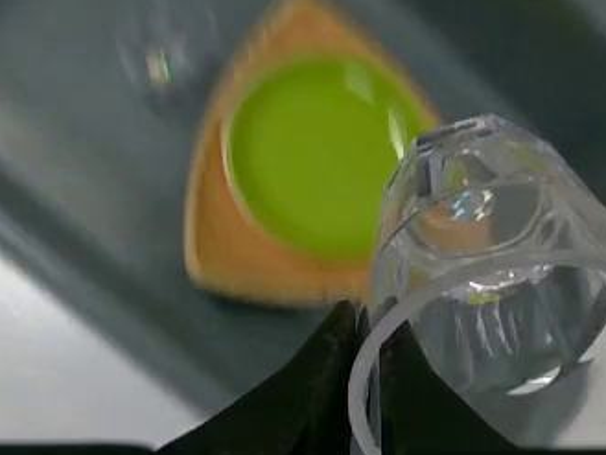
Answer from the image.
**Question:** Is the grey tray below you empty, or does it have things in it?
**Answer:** It has things in it

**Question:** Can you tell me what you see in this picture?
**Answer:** I see a clear faceted glass close up by my dark gripper fingers, above a grey tray holding a blurry round green dish on an orange-brown rounded triangular base, with another small clear object nearby.

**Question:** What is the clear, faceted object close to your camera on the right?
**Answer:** A clear drinking glass

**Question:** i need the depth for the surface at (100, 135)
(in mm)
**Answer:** Approximately 516 mm.

